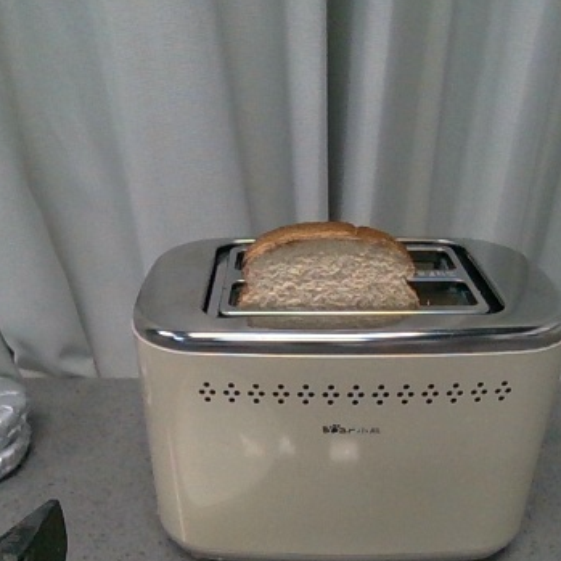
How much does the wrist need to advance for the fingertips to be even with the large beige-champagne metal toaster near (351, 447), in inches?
around 8.7 inches
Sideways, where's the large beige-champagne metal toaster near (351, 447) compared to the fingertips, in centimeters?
right by 3.9 centimeters
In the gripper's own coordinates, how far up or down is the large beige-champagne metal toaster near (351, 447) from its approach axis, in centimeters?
down by 15.1 centimeters
